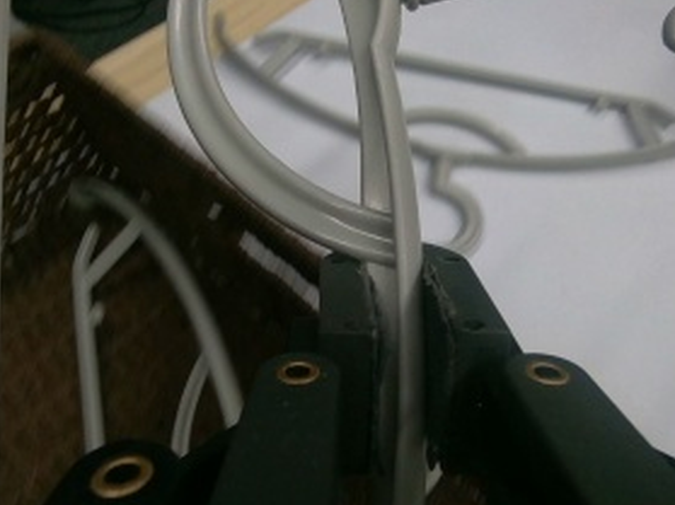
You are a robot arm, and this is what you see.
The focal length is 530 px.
Query: Figure out whether the surface at 642,143 or the surface at 124,76 is nearer the camera.
Result: the surface at 642,143
Query: Quick one: depth of the surface at 373,146?
Result: 112 millimeters
Query: the camera and the surface at 68,124 less than 200 millimeters apart? Yes or no?
Result: no
